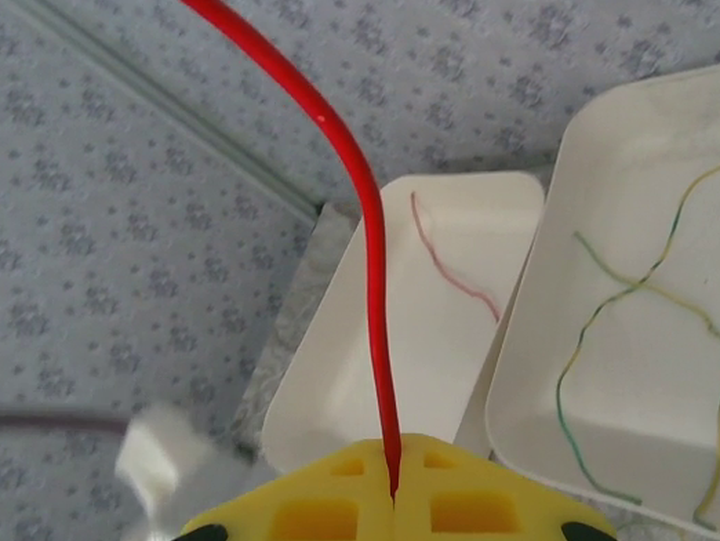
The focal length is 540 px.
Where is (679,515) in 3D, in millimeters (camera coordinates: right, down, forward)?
(224, 172, 366)

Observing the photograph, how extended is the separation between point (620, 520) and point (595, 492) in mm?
65

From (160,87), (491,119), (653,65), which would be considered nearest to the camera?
(653,65)

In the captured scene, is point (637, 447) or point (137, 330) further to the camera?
point (137, 330)

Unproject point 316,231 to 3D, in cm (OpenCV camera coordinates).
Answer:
(-7.1, -6.5, 89.6)

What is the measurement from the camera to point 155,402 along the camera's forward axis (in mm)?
793

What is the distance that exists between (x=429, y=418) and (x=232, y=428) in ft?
1.155

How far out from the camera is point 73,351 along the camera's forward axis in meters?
0.722

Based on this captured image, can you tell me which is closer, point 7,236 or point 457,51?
point 457,51

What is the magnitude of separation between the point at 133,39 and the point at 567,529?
799 millimetres

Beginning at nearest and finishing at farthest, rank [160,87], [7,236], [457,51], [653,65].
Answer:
1. [653,65]
2. [457,51]
3. [7,236]
4. [160,87]

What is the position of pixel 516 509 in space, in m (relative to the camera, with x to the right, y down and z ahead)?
(0.020, 0.030, 0.066)

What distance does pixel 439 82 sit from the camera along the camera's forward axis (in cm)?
58.0

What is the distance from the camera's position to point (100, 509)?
2.430 feet

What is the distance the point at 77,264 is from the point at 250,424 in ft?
1.035

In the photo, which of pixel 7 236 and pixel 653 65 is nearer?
pixel 653 65

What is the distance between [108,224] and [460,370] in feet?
1.698

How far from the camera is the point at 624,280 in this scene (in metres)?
0.476

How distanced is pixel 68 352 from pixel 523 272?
23.21 inches

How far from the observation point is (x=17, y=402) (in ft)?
2.229

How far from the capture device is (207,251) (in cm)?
84.9

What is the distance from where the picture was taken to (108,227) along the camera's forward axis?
75.2 centimetres

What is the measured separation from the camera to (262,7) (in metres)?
0.574
